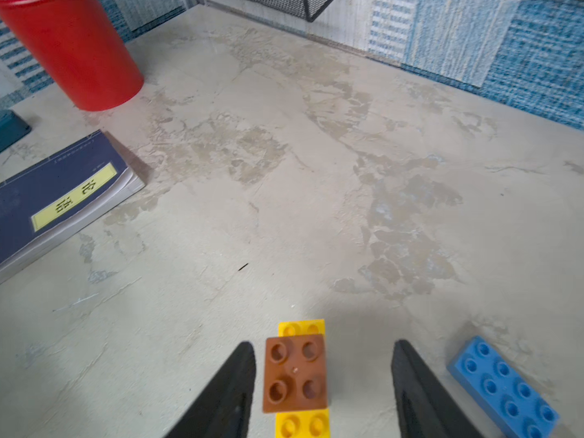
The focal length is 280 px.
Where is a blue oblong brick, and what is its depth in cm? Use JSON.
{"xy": [504, 393], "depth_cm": 19.8}
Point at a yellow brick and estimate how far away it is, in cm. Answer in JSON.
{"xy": [302, 430], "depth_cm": 14.9}
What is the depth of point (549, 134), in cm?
36.2
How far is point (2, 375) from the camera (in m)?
0.231
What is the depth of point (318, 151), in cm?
36.1
